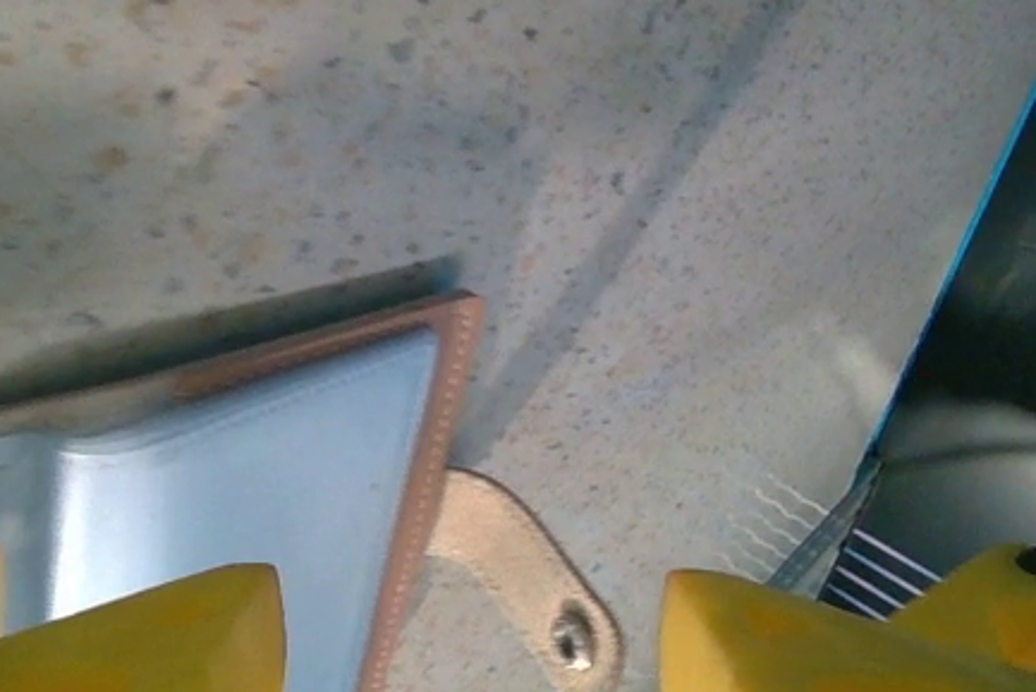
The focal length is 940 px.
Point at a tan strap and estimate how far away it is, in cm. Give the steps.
Location: (491, 537)
Edge pixels: (444, 493), (618, 681)
Size in pixels = sqrt((618 - 444)^2 + (681 - 493)^2) = 256 px
Actual size: about 4.7 cm
Depth = focal length * actual size / size in pixels = 940 * 4.7 / 256 = 17.3 cm
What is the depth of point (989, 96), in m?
0.41
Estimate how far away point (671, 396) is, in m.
0.27
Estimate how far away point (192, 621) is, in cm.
7.7
